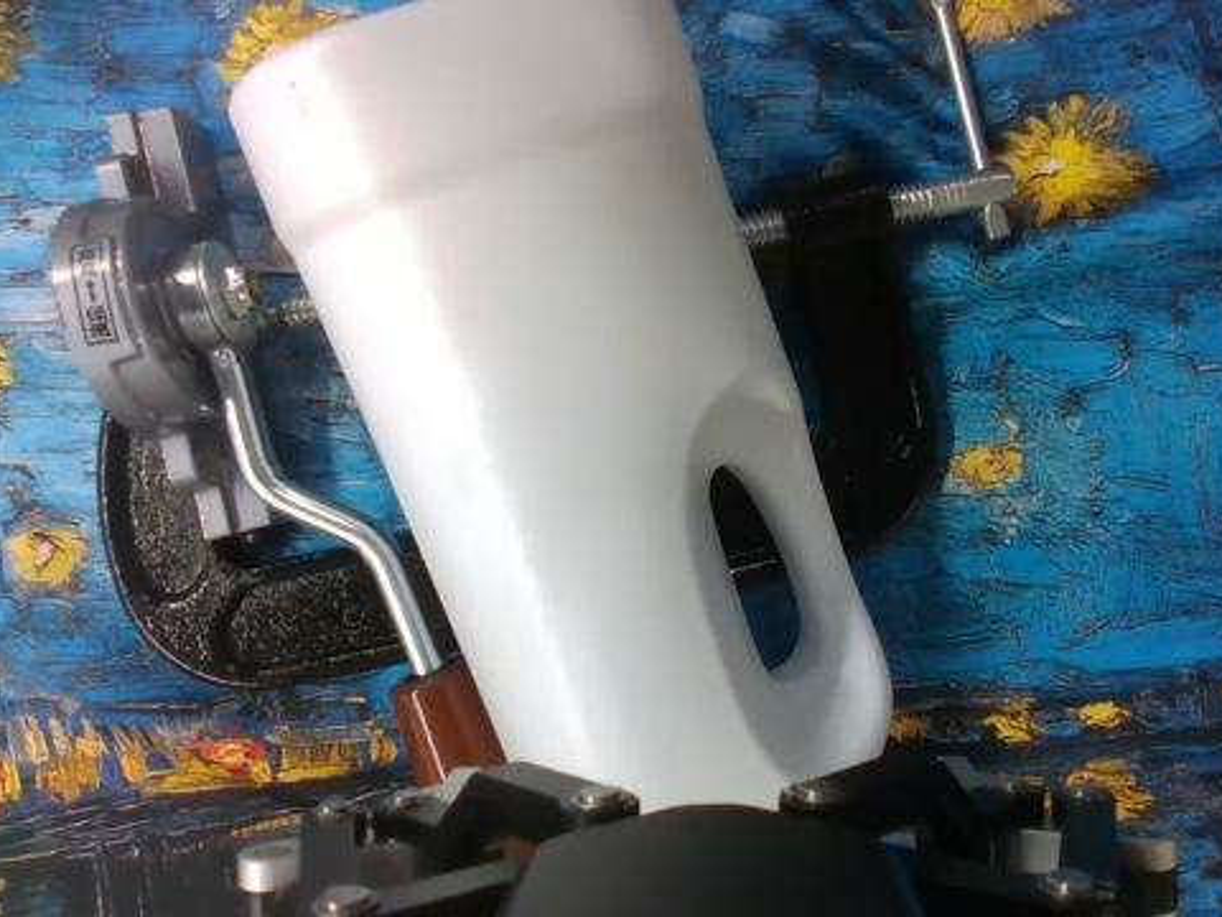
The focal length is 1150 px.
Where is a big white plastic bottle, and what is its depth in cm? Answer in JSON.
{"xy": [477, 143], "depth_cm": 27.9}
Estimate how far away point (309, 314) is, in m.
0.400
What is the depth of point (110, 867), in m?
0.417
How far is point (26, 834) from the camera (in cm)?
41.6
